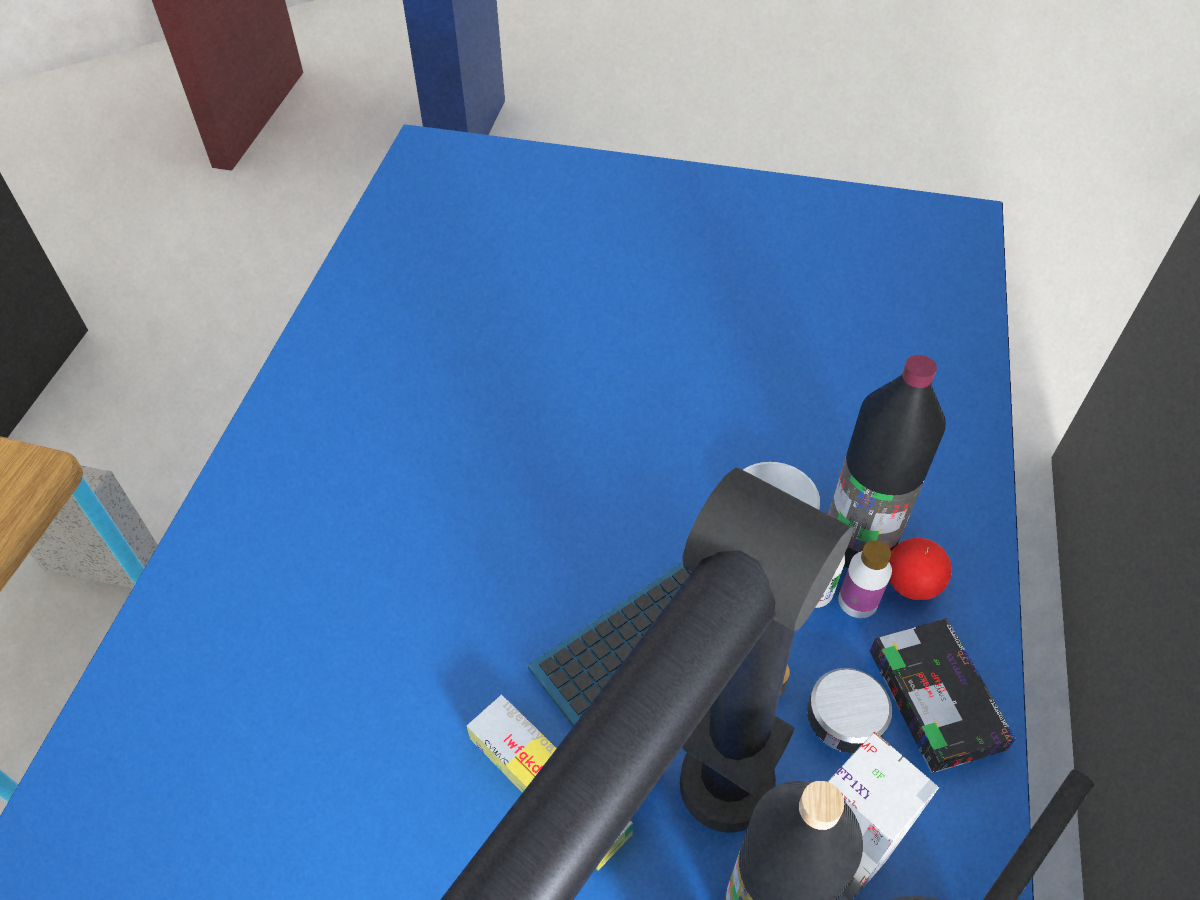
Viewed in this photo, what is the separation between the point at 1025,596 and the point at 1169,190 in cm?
140.1

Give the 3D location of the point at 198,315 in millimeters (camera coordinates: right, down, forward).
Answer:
(-939, -315, 2364)

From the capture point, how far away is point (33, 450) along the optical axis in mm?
1526

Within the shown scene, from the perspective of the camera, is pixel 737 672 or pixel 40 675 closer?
pixel 737 672

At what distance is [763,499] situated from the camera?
1.990 ft

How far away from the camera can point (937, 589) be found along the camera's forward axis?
1145 mm

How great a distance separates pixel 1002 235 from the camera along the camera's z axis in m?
1.592

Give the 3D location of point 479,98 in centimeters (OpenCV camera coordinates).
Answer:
(-31.8, -92.8, 266.7)

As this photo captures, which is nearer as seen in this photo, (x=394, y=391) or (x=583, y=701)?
(x=583, y=701)

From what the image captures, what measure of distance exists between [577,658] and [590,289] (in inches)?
24.27

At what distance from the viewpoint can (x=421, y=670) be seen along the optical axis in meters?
1.130

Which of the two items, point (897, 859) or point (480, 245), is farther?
point (480, 245)

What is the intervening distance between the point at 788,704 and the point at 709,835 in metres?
0.170

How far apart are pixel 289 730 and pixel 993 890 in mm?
714

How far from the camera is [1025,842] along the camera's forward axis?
35.81 inches

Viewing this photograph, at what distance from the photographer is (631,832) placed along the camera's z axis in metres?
1.008

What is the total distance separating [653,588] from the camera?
46.29 inches
